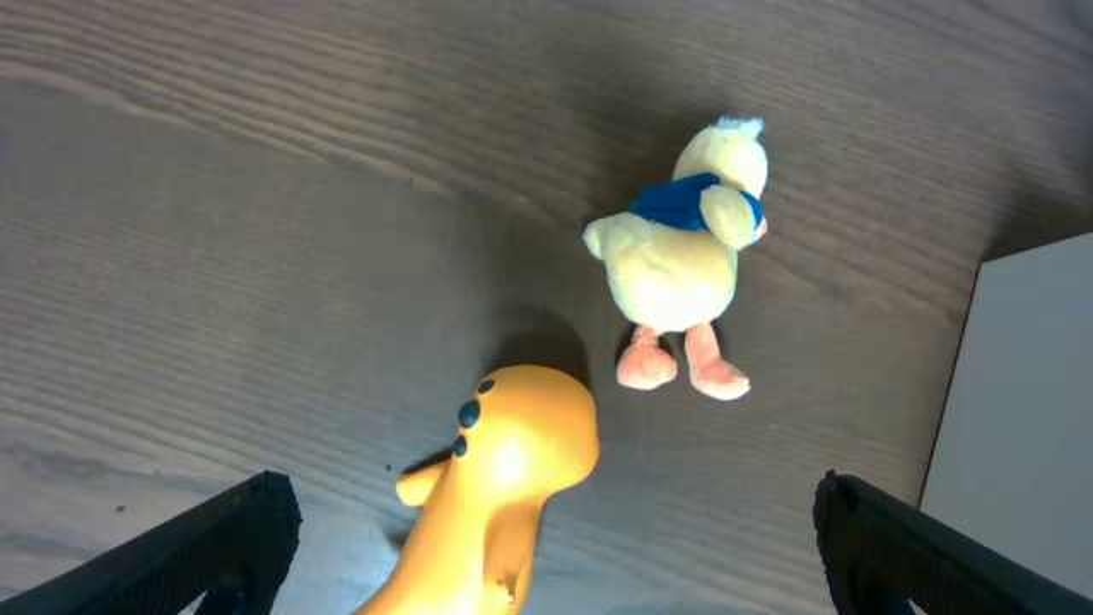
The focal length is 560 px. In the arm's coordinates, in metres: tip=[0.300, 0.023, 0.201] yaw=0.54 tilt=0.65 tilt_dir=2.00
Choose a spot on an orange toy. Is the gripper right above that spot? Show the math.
Orange toy: at (525, 451)
Where the gripper would land: (521, 448)
Error right in the picture ~ 0.003 m
Error up in the picture ~ -0.002 m
Picture right, in the arm's axes = (cos(yaw), sin(yaw)) = (cos(0.54), sin(0.54)) = (0.858, 0.514)
Picture up, in the arm's axes = (-sin(yaw), cos(yaw)) = (-0.514, 0.858)
Move = error right * picture right + error up * picture up = 0.003 * (0.858, 0.514) + (-0.002) * (-0.514, 0.858) = (0.004, 0.000) m
New position = tip + move = (0.300, 0.023) + (0.004, 0.000) = (0.304, 0.023) m
Distance to move = sqrt(0.004**2 + 0.000**2) = 0.004 m
Lined up (within 0.02 m)? 0.004 < 0.02, so yes
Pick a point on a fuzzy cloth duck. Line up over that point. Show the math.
Fuzzy cloth duck: at (666, 245)
Where the gripper would land: (521, 448)
Error right in the picture ~ 0.067 m
Error up in the picture ~ 0.093 m
Picture right, in the arm's axes = (cos(yaw), sin(yaw)) = (cos(0.54), sin(0.54)) = (0.858, 0.514)
Picture up, in the arm's axes = (-sin(yaw), cos(yaw)) = (-0.514, 0.858)
Move = error right * picture right + error up * picture up = 0.067 * (0.858, 0.514) + 0.093 * (-0.514, 0.858) = (0.010, 0.114) m
New position = tip + move = (0.300, 0.023) + (0.010, 0.114) = (0.310, 0.137) m
Distance to move = sqrt(0.010**2 + 0.114**2) = 0.114 m
Lined up before moving (within 0.02 m)? 0.114 >= 0.02, so no
